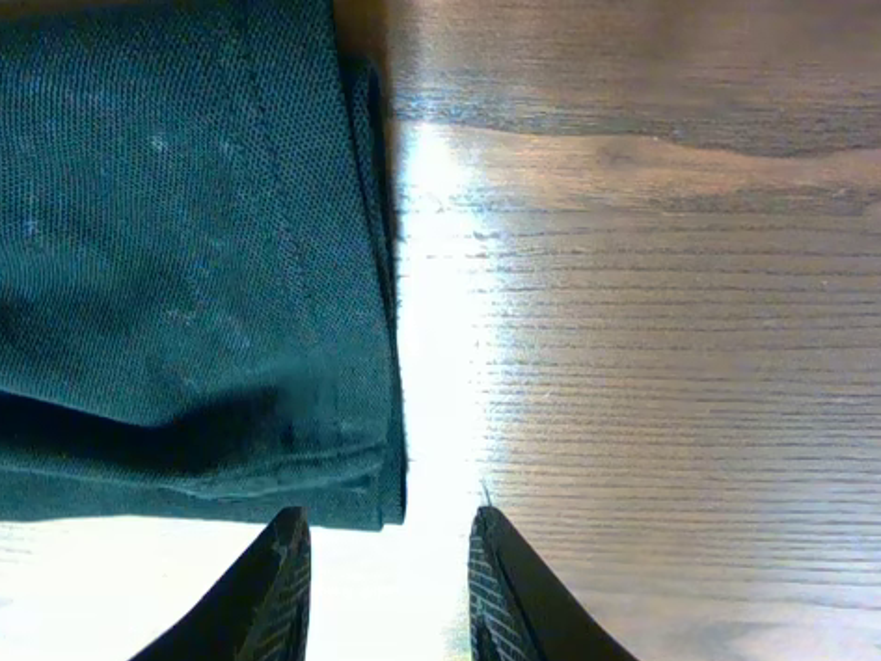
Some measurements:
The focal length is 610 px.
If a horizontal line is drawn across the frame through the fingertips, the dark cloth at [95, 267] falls above it.
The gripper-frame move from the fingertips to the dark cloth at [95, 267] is 0.066 m left, 0.029 m up and 0.055 m forward.
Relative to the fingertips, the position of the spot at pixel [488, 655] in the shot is lower.
